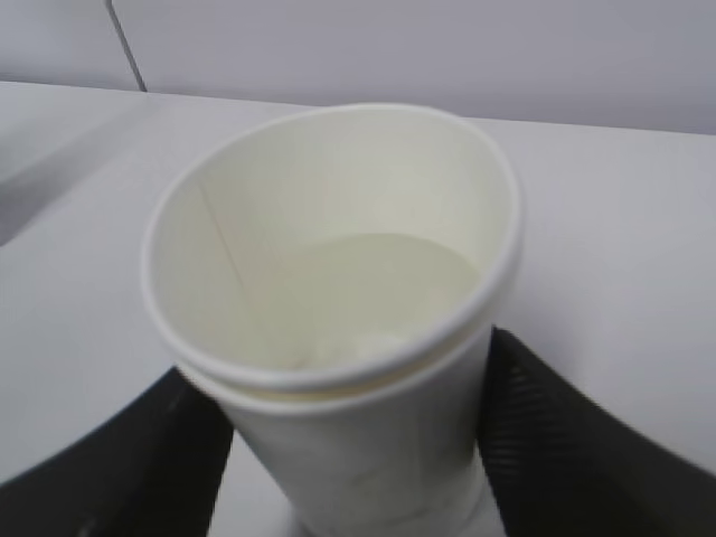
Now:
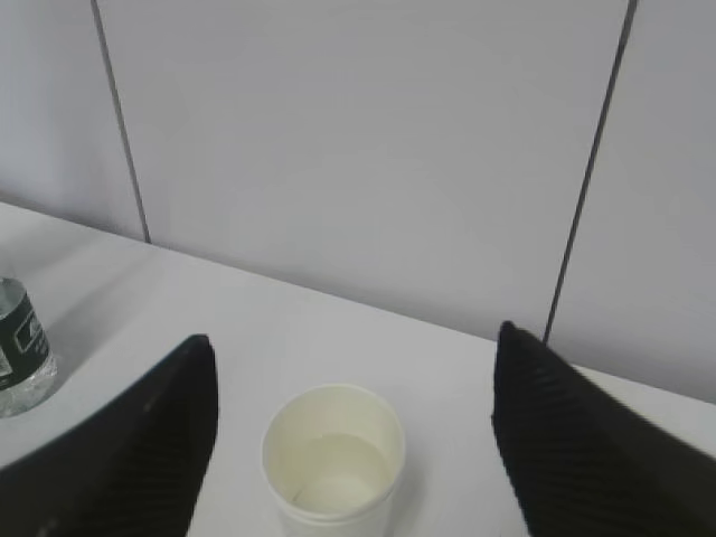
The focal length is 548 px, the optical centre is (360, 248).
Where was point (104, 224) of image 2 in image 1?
[90, 80]
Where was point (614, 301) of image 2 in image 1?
out of view
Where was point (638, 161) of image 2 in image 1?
out of view
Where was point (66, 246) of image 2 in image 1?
[40, 106]
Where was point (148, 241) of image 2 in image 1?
[142, 90]
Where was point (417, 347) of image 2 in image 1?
[527, 154]
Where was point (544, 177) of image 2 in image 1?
out of view
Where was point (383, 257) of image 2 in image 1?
[457, 22]
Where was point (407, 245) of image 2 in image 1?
out of view
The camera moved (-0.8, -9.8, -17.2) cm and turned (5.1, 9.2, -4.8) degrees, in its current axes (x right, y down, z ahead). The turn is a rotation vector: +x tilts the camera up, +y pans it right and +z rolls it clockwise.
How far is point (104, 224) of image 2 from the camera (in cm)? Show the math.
In image 1: (90, 80)
Lens distortion: small
Without the rotation = (90, 80) rotated by (-5.1, -9.2, 4.8) degrees = (-6, 92)
Disparity in y = 92 − 224 = -132 px
Pixels from centre = 92 − 248 = -156 px
Depth = (focal length × move down − pixels from centre × move ahead) / disparity = (548 × (-9.8) − (-156) × (-17.2)) / (-132) = (-5370.4 − 2683.2) / (-132) = -8053.6 / (-132) = 61.0 cm
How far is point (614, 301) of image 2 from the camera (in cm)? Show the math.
In image 1: out of view, so can't triangulate
Estimated depth ≈ 40.7 cm
